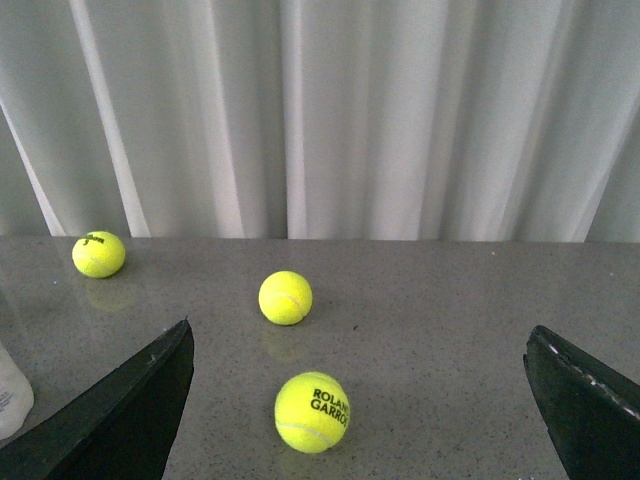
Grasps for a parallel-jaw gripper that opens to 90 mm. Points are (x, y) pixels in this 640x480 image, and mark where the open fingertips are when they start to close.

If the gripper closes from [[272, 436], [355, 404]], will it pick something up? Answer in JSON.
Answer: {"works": true}

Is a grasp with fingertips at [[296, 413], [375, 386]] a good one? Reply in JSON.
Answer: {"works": false, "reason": "finger_hits_object"}

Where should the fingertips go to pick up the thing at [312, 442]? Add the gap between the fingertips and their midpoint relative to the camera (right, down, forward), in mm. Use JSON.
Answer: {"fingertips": [[263, 415], [361, 413]], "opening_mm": 89, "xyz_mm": [-7, 154, 360]}

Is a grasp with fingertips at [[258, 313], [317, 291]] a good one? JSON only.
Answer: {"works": true}

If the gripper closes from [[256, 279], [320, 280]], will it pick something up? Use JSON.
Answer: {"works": false, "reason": "misses"}

